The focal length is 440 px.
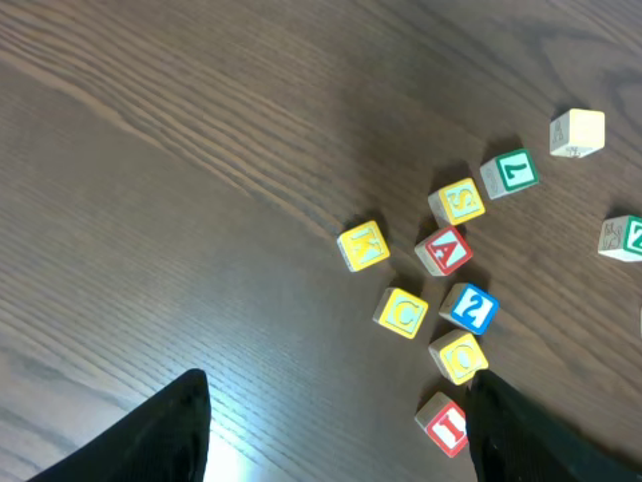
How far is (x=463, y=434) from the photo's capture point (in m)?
0.318

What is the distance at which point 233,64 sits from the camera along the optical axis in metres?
0.369

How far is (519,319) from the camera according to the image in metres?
0.358

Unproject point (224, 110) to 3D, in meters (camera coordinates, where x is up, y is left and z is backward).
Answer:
(0.109, 0.081, -0.364)

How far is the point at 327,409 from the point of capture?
0.345 metres

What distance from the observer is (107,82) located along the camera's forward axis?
363 millimetres

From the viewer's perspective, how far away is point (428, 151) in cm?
36.9

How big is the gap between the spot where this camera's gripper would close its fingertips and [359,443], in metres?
0.280

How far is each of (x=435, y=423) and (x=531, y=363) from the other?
10.4 centimetres

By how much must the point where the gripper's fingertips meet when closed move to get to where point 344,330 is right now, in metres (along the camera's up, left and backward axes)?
(-0.038, -0.017, -0.256)

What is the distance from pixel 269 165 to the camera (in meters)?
0.361

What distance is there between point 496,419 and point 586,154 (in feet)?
1.193

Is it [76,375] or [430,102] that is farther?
[430,102]

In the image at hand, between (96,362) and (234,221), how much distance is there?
15.2 cm

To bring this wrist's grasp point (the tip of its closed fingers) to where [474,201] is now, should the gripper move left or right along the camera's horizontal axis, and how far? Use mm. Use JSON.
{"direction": "right", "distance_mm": 117}

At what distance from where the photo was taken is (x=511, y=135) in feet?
1.227

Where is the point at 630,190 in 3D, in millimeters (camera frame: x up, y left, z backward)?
(45, -275, -374)

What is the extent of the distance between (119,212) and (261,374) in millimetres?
172

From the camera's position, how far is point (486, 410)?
0.083m

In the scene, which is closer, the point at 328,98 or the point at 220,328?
the point at 220,328

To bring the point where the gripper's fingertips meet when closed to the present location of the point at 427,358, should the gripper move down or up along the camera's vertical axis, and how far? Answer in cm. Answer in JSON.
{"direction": "down", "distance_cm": 6.2}

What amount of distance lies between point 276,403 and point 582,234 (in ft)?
0.969

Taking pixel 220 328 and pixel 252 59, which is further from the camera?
pixel 252 59

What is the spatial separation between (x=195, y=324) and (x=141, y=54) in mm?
229

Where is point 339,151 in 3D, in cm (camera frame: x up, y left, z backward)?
(7.5, -1.5, -36.5)
